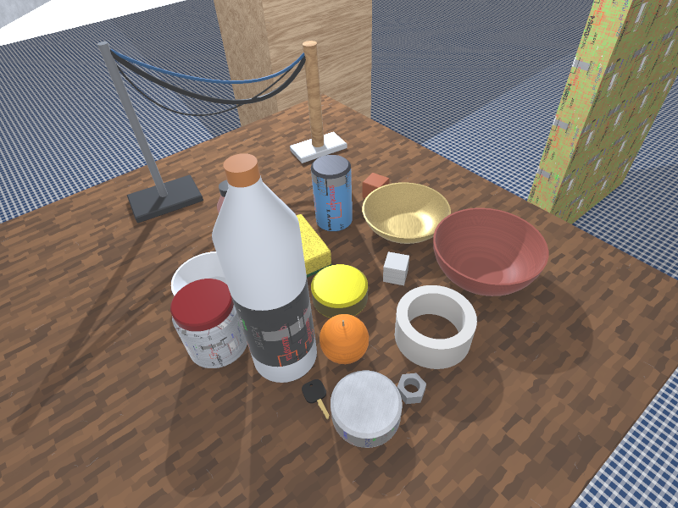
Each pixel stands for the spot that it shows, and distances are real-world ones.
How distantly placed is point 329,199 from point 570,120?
102.1cm

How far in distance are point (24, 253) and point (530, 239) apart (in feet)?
2.818

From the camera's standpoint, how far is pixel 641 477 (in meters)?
1.156

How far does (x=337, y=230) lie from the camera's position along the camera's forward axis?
0.775 meters

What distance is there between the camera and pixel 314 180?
0.714m

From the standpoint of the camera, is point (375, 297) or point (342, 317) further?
point (375, 297)

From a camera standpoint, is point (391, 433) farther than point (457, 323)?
No

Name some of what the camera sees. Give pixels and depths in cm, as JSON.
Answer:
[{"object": "bottle", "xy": [265, 273], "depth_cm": 42.7}, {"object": "can", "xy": [332, 192], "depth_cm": 71.4}]

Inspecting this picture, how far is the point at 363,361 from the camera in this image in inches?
23.40

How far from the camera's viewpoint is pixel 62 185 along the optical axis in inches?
87.18

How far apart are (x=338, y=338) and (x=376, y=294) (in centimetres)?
14.2

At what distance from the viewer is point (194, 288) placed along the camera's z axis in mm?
567

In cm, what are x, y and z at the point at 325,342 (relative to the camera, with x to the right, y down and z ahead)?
(-1.8, 11.4, 56.3)

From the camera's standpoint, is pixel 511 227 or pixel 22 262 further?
pixel 22 262

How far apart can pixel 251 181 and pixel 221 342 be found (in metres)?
0.255

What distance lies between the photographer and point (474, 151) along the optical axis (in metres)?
2.278

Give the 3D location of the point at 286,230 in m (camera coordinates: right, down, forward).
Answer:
(-0.051, -0.022, 0.422)

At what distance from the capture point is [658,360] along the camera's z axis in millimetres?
577
